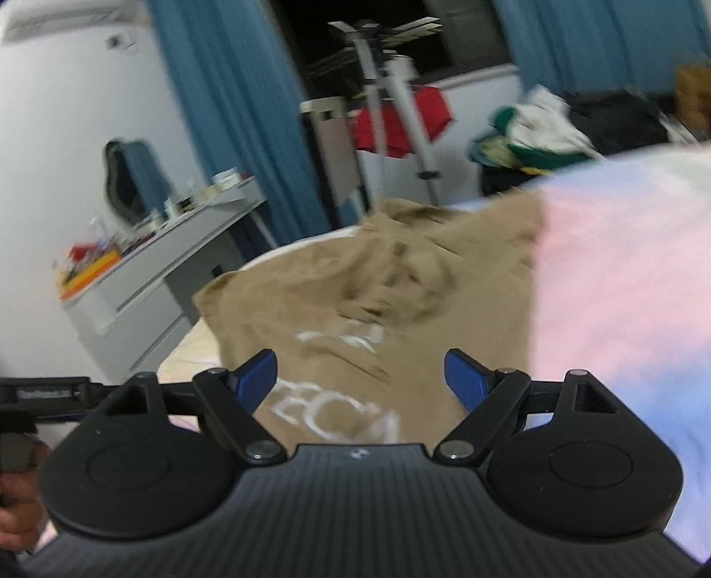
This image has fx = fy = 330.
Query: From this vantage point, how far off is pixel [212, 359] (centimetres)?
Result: Around 38.8 centimetres.
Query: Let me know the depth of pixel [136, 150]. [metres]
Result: Around 1.398 metres.
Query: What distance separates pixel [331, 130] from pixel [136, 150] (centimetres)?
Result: Around 120.8 centimetres.
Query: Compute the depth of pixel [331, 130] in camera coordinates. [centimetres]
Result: Around 102.5 centimetres.
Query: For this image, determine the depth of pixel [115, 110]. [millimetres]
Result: Around 1275 millimetres.
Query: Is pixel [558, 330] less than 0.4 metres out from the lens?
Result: Yes.
